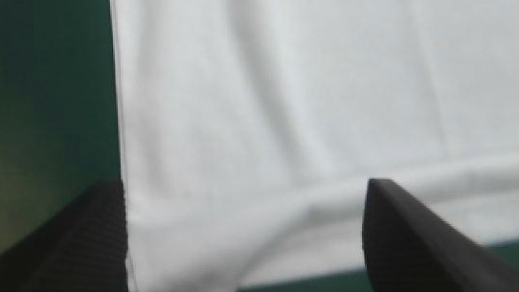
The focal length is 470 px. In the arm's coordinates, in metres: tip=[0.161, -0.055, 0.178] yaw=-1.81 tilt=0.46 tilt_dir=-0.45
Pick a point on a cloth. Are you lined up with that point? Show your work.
Cloth: at (321, 36)
Where the gripper would land: (226, 174)
Offset right in the picture: about 0.048 m
Offset up in the picture: about 0.065 m
Picture right, in the arm's axes = (cos(yaw), sin(yaw)) = (cos(-1.81), sin(-1.81)) = (-0.237, -0.972)
Picture up, in the arm's axes = (-sin(yaw), cos(yaw)) = (0.972, -0.237)
Move = offset right * picture right + offset up * picture up = 0.048 * (-0.237, -0.972) + 0.065 * (0.972, -0.237) = (0.052, -0.062) m
New position = tip + move = (0.161, -0.055) + (0.052, -0.062) = (0.213, -0.117) m
Length of the move = sqrt(0.052^2 + (-0.062)^2) = 0.081 m
Lined up (within 0.02 m)? 0.081 >= 0.02, so no
